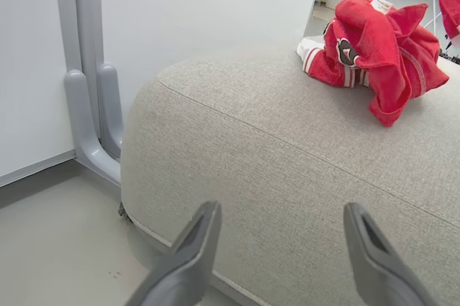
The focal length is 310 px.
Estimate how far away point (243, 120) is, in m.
0.34
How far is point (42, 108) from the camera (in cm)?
51.8
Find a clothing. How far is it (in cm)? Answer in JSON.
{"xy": [380, 53], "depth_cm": 29.3}
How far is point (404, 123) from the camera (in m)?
0.37
